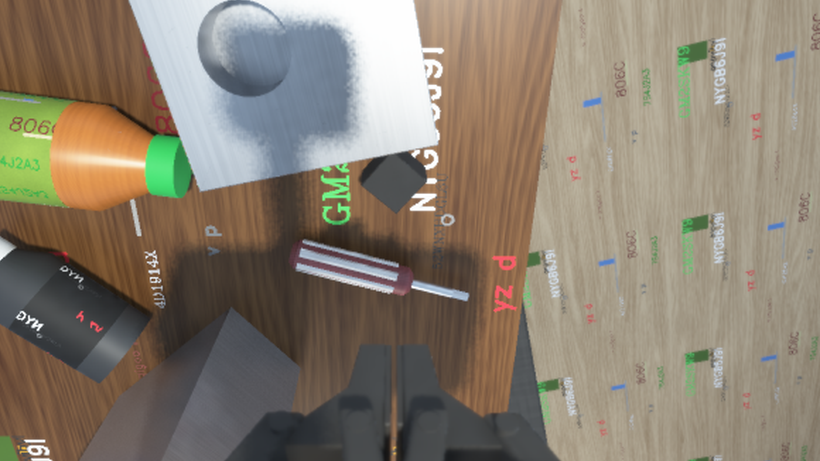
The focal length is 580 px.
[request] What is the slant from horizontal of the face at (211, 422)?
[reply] 90 degrees
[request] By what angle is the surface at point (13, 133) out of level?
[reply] 35 degrees
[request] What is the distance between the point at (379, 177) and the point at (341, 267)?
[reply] 2.4 inches
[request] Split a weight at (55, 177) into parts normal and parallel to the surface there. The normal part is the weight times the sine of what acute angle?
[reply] 85 degrees
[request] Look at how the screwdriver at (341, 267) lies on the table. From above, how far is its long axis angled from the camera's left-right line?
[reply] 17 degrees
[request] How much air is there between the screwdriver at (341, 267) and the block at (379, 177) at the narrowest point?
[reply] 1.4 inches
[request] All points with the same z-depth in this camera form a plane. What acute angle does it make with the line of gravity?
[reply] 65 degrees
